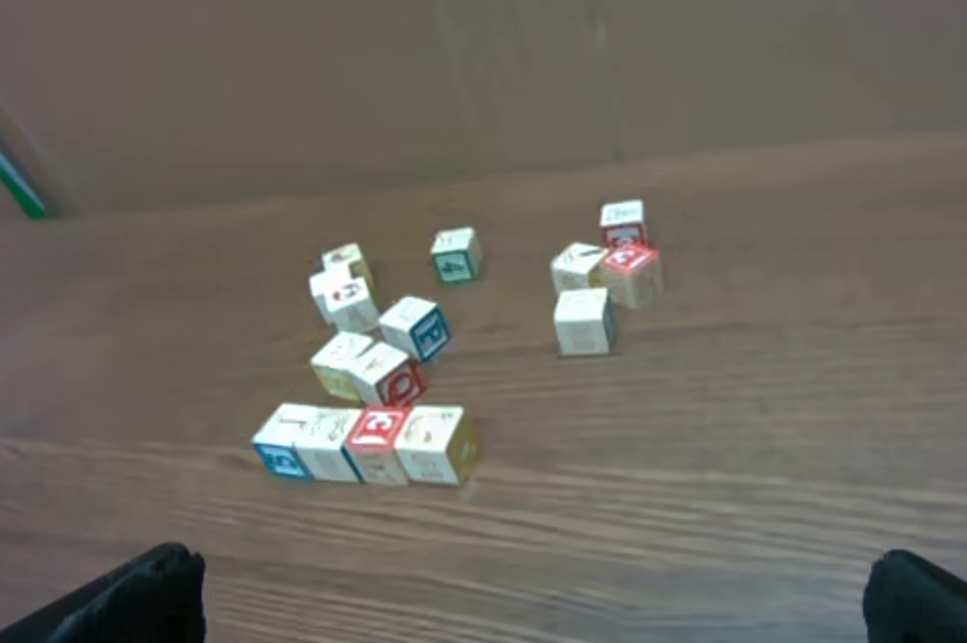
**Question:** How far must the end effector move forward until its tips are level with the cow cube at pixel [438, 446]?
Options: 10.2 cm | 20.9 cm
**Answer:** 20.9 cm

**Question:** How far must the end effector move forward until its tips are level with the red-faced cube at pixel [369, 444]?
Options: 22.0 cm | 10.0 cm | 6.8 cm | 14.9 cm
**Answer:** 22.0 cm

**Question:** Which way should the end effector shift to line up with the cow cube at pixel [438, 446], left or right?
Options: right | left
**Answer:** left

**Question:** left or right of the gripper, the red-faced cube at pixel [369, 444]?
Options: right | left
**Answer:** left

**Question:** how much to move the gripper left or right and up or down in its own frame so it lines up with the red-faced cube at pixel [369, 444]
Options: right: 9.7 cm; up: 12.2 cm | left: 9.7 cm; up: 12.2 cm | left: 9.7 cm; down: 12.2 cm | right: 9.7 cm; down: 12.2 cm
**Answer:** left: 9.7 cm; down: 12.2 cm

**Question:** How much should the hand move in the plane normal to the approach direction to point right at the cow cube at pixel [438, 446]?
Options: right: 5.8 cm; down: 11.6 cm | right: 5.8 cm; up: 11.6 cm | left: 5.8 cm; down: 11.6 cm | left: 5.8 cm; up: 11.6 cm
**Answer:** left: 5.8 cm; down: 11.6 cm

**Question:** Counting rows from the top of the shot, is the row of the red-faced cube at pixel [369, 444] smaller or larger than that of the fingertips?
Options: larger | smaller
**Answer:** smaller

